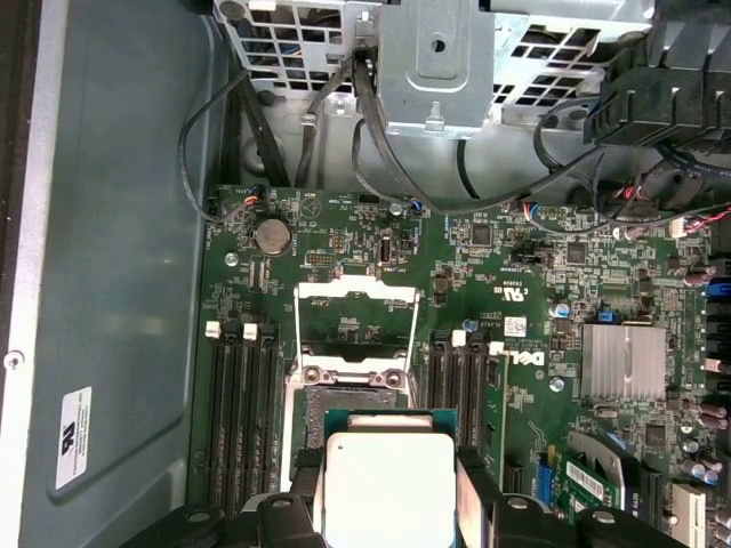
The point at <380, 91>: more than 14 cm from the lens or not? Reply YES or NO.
YES
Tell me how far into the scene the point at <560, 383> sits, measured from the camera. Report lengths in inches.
10.4 in
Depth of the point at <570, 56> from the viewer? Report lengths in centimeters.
22.3 cm
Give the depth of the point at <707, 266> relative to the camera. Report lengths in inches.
10.5 in
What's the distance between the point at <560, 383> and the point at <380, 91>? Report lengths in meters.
0.192 m
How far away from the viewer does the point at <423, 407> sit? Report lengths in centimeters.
26.2 cm
